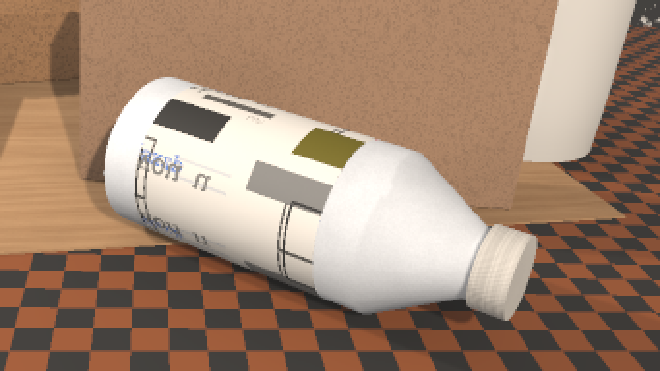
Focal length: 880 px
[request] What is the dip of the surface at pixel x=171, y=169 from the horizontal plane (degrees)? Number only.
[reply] 71
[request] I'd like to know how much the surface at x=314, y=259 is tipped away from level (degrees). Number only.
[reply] 83
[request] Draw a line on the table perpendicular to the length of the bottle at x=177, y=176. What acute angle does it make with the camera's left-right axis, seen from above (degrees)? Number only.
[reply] 64
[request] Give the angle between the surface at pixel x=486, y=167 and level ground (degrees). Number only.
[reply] 90
